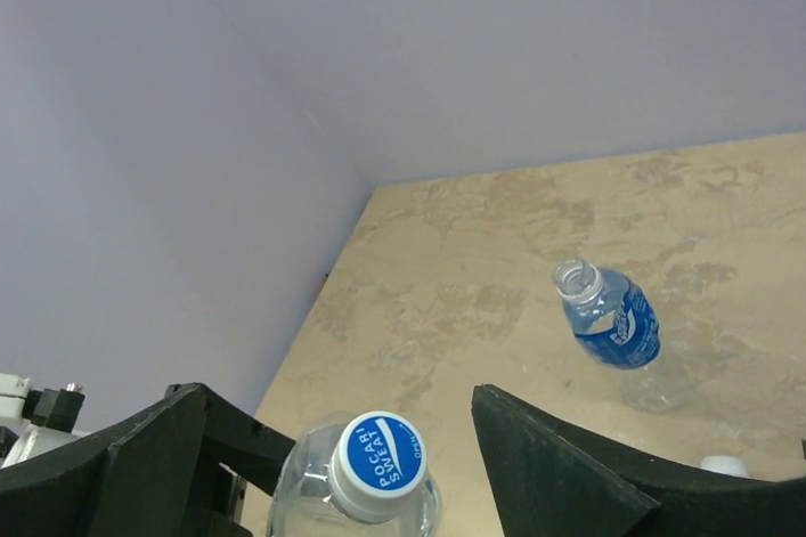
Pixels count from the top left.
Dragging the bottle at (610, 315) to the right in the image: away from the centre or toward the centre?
Away from the centre.
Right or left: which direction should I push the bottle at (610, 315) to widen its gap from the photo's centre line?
Right.
